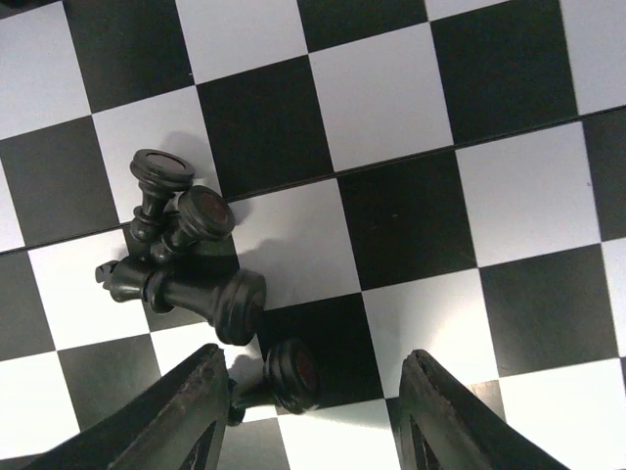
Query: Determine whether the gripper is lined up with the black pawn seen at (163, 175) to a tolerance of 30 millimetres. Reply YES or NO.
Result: NO
